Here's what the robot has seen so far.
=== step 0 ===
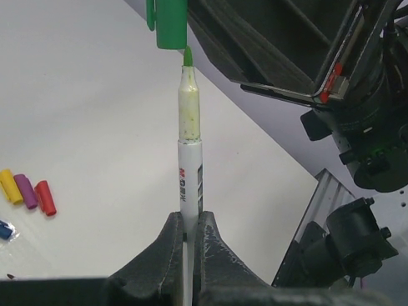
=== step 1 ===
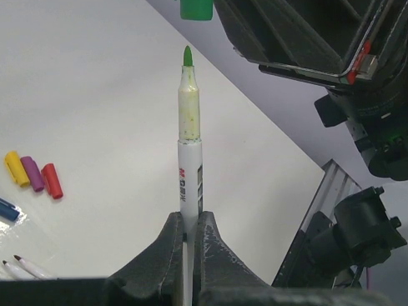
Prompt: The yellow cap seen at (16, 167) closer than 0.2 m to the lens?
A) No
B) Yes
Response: A) No

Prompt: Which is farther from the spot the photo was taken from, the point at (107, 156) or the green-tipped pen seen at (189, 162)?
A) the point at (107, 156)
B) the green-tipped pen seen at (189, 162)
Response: A) the point at (107, 156)

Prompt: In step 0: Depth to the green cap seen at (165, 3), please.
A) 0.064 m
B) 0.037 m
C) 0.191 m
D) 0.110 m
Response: D) 0.110 m

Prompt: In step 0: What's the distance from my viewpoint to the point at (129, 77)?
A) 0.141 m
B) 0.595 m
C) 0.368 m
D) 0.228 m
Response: B) 0.595 m

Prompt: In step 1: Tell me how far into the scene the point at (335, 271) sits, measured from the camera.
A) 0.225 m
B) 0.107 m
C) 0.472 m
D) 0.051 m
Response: C) 0.472 m

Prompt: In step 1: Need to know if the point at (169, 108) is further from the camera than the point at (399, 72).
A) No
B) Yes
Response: B) Yes

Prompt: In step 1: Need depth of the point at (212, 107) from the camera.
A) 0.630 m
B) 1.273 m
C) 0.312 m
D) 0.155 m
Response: A) 0.630 m

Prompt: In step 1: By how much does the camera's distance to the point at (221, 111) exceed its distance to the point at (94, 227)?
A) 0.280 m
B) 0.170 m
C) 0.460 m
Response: A) 0.280 m

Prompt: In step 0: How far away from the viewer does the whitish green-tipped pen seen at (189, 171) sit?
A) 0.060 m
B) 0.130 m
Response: B) 0.130 m

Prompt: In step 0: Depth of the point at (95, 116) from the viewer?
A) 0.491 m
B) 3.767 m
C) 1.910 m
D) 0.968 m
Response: A) 0.491 m

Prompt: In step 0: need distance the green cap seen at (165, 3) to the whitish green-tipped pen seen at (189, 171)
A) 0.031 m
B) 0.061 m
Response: B) 0.061 m

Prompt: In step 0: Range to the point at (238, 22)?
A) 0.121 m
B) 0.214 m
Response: A) 0.121 m

